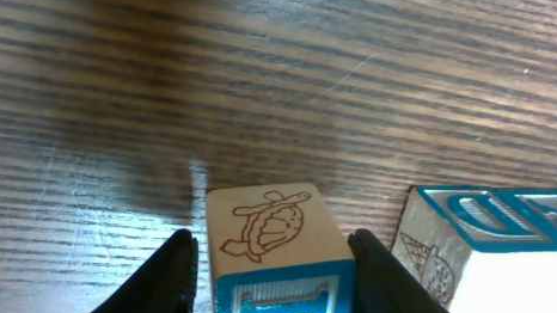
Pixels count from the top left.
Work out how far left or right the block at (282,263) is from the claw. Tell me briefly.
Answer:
0.4 centimeters right, roughly.
